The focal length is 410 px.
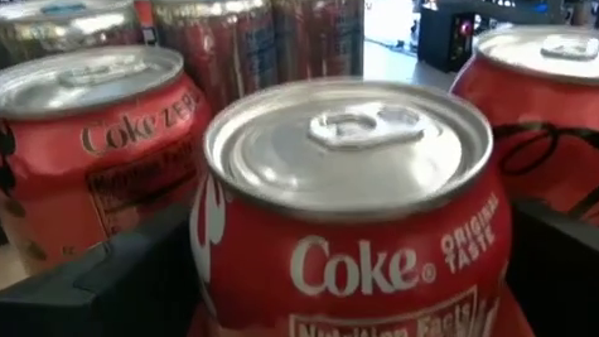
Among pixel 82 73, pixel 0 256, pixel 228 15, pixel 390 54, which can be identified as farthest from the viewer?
pixel 390 54

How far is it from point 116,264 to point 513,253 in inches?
3.25

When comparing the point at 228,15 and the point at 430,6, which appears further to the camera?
the point at 430,6

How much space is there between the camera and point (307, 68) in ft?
0.659

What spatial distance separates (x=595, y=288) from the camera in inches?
2.72

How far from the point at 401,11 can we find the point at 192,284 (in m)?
4.626

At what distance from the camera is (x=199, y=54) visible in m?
0.171

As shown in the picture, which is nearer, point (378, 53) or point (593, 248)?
point (593, 248)

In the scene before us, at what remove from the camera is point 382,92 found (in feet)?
0.306

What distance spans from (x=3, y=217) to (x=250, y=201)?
0.089 metres

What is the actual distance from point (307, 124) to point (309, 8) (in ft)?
0.405

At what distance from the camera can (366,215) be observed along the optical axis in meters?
0.060

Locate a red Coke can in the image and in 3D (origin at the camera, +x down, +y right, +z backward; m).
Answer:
(351, 234), at (0.010, 0.008, -0.062)

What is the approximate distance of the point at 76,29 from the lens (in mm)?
145

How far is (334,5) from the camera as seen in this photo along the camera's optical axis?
18.9 centimetres

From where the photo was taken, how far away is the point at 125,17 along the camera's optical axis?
0.515ft

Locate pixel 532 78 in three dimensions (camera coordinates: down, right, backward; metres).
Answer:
(-0.024, 0.062, -0.103)

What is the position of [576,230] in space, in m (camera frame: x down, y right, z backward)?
(0.012, 0.054, -0.078)
